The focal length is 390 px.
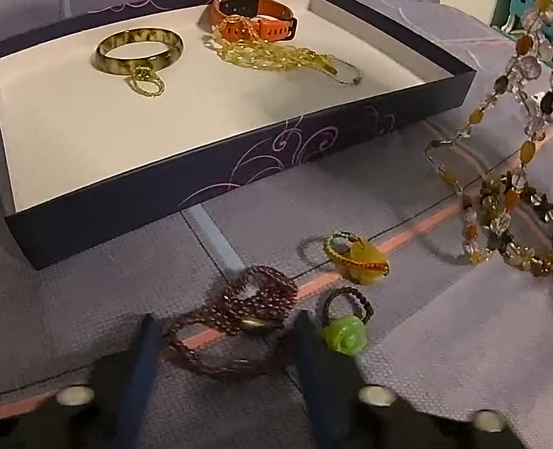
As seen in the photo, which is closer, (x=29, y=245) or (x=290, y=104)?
(x=29, y=245)

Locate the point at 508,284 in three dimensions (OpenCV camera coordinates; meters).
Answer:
(0.113, 0.028, 0.161)

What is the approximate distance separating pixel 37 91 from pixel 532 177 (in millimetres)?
333

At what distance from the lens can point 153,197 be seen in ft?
0.466

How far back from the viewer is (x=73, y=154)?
6.72 inches

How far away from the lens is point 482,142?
23.5 cm

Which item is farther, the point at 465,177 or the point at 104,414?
the point at 465,177

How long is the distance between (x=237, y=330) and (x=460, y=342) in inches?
3.52

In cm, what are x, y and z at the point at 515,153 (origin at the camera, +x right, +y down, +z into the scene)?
(17.4, -5.0, 23.6)

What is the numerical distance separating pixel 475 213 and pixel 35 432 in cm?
20.8

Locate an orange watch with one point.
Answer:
[254,17]

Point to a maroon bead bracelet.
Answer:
(235, 326)

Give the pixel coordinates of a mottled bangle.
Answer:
(140, 49)

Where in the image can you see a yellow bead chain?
(273, 56)

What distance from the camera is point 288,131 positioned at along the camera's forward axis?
0.163 metres

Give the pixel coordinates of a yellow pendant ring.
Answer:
(358,258)

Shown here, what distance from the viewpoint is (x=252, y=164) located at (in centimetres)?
16.5

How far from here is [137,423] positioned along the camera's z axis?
0.075 meters

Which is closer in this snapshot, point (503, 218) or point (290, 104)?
point (503, 218)

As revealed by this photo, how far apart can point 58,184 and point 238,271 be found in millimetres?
94

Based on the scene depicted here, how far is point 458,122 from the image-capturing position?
0.808 ft

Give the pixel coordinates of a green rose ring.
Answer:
(343, 335)

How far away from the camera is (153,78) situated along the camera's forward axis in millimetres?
218
